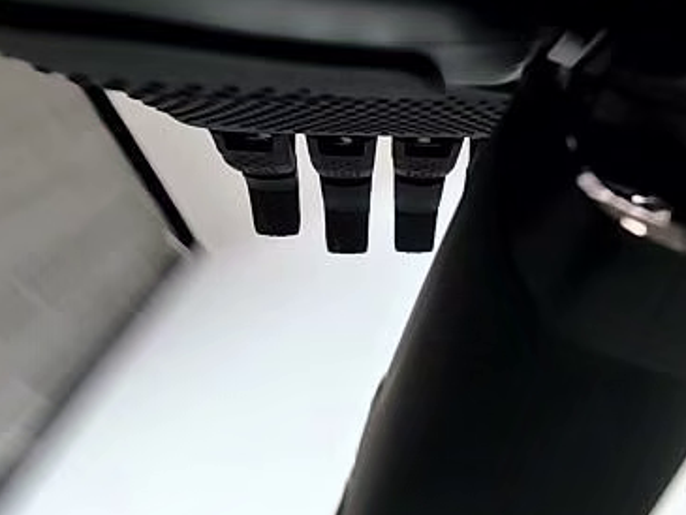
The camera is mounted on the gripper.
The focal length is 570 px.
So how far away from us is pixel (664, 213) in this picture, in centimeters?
5.2 cm

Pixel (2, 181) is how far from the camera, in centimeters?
94.3 cm

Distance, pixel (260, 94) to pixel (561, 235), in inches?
1.8 in

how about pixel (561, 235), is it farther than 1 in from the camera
yep

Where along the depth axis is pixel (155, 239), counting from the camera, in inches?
48.1 in

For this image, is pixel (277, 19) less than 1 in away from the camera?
nope

